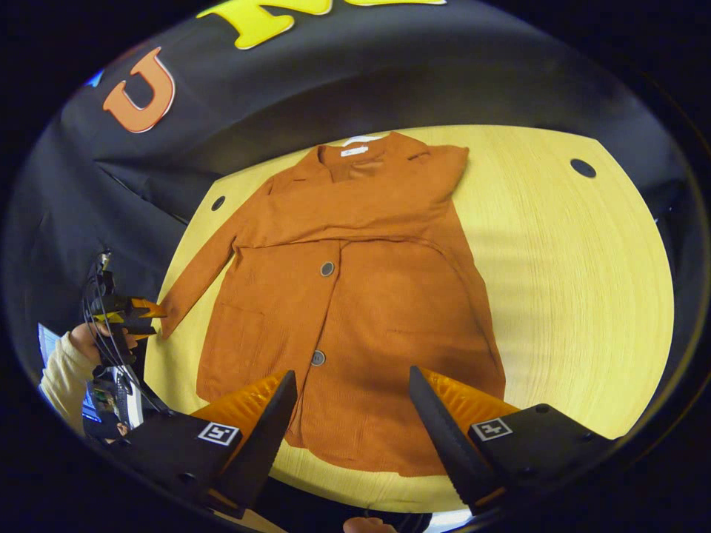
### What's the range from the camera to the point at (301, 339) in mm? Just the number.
276

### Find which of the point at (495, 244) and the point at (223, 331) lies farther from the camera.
point at (223, 331)

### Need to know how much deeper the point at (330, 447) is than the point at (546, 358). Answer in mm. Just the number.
26

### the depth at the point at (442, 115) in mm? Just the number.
361

